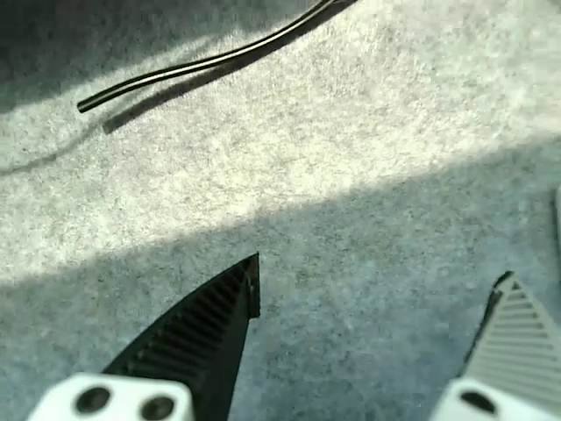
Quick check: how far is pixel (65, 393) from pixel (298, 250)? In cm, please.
Just about 9 cm.
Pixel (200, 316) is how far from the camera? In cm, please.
10 cm, roughly.
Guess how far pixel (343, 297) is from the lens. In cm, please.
The camera is 15 cm from pixel (343, 297).
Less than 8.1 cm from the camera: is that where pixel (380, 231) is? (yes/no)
No
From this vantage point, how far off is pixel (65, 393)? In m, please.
About 0.07 m.
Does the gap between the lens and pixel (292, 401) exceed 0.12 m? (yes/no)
Yes
